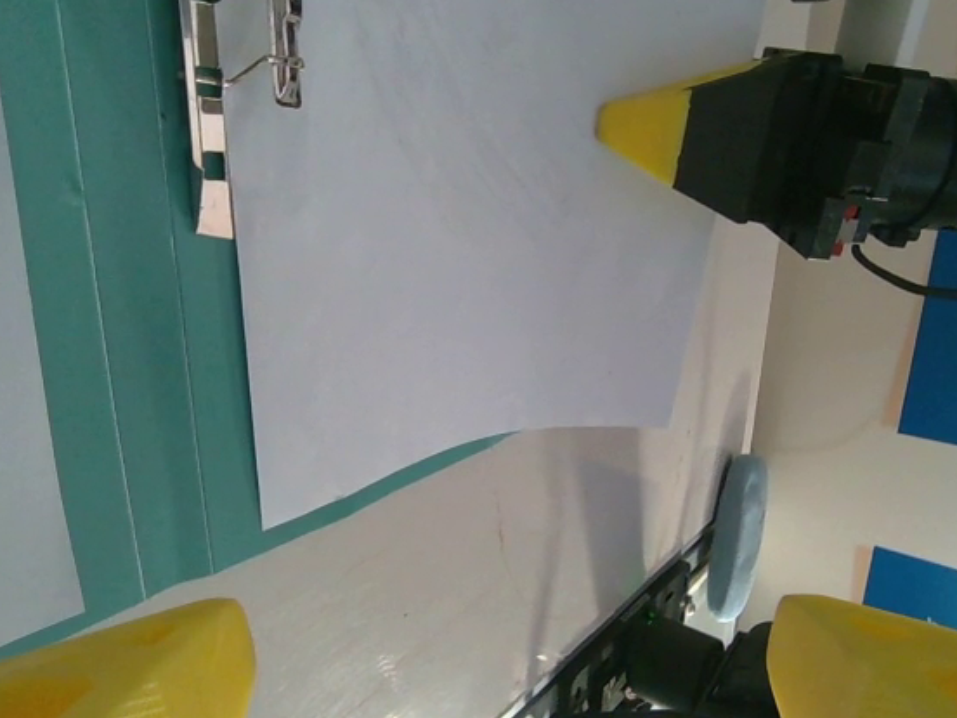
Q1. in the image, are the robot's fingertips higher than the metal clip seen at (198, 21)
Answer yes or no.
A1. No.

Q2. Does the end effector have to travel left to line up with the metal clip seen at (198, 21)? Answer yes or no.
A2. Yes.

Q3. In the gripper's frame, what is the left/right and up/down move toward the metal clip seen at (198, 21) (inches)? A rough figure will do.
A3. To line the gripper up with the metal clip seen at (198, 21) in its own frame, it should move 3 in left and 3 in up.

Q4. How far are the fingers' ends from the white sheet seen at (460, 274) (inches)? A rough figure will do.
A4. Around 8 in to the white sheet seen at (460, 274).

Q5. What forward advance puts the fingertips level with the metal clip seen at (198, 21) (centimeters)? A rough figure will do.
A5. Roughly 13 cm.

